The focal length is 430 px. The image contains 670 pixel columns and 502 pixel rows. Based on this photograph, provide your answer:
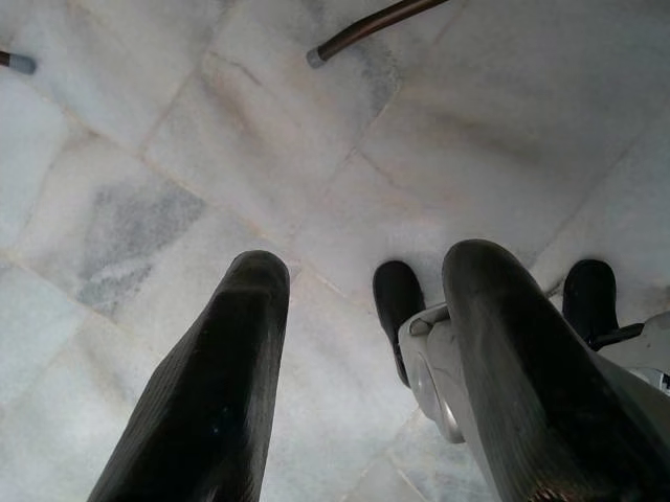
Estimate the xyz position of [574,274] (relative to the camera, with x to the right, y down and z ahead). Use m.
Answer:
(0.351, 0.038, 0.627)

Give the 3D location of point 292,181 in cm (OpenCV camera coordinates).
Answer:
(-7.1, -10.5, 66.3)

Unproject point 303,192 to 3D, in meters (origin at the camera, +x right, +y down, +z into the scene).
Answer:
(-0.054, -0.087, 0.662)

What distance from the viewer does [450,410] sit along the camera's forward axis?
10.51 inches

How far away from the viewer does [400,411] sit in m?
0.655

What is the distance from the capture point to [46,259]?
69.2 cm

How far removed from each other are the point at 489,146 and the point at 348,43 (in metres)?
0.264

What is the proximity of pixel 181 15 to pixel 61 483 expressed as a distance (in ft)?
2.599

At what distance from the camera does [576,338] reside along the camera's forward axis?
0.224ft

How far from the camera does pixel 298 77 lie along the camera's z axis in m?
0.661

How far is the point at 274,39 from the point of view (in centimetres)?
66.2

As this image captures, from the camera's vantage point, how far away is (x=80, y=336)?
2.266 ft

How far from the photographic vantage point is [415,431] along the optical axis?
65.4 cm

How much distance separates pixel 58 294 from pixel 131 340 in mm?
145

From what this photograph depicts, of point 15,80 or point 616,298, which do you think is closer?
point 616,298

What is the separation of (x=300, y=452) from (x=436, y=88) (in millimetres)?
604

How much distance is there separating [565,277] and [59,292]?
80.4 cm

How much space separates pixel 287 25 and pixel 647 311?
2.298ft

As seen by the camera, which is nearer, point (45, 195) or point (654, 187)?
point (654, 187)

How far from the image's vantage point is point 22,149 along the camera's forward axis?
69.3 cm
